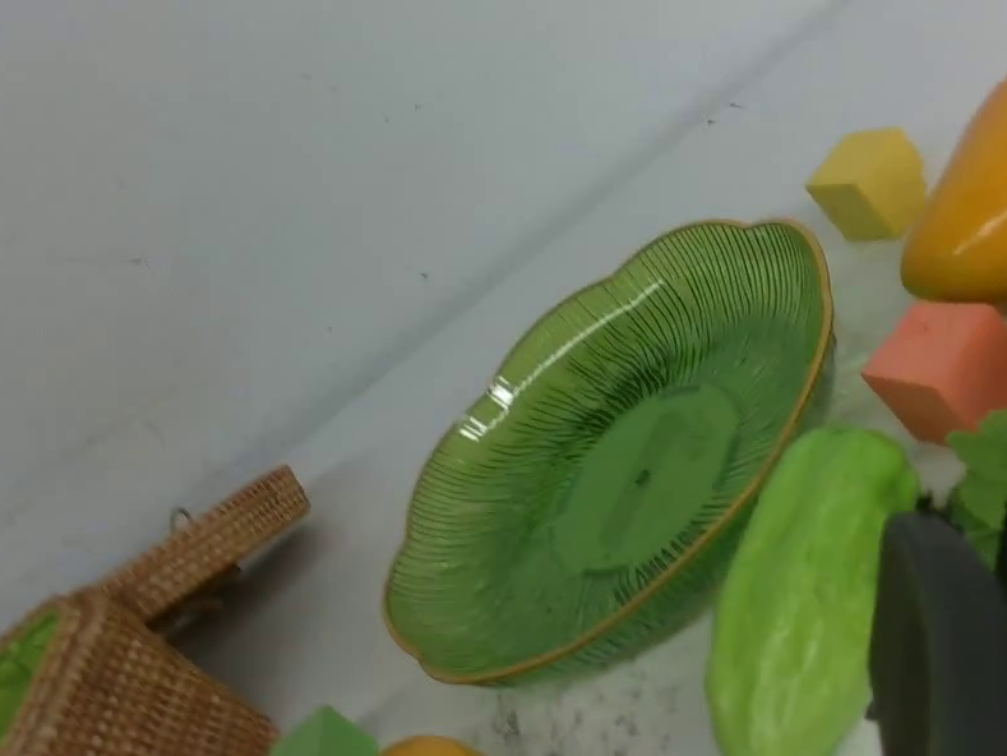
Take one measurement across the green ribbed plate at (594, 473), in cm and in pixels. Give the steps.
True size ≈ 23.8 cm
Edges: (447, 681), (803, 227)
Size in the image = √((803 − 447)² + (681 − 227)²) = 577 px
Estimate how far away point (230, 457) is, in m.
0.944
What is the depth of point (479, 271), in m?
0.860
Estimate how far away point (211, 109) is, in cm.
79.4
